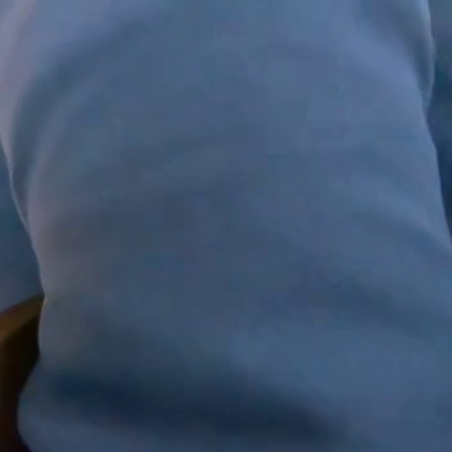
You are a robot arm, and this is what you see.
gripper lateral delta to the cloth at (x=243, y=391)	0.5cm to the left
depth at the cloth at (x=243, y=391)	6.0cm
